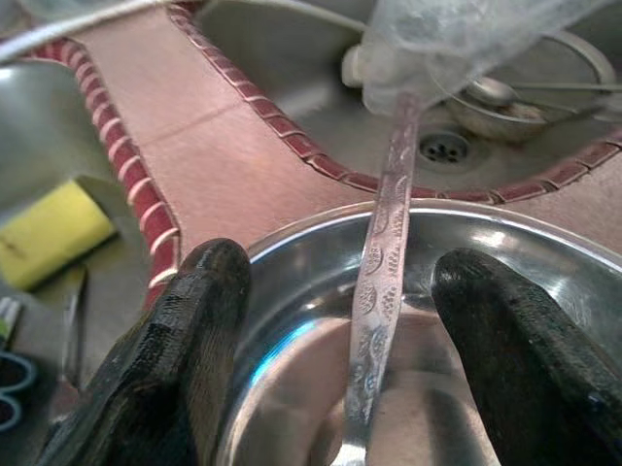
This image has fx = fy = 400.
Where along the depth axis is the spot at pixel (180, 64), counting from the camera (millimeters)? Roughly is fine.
241 millimeters
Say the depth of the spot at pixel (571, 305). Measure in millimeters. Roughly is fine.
108 millimeters
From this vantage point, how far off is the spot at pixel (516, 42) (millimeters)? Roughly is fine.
329 millimeters
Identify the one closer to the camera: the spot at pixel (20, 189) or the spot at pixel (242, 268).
the spot at pixel (242, 268)
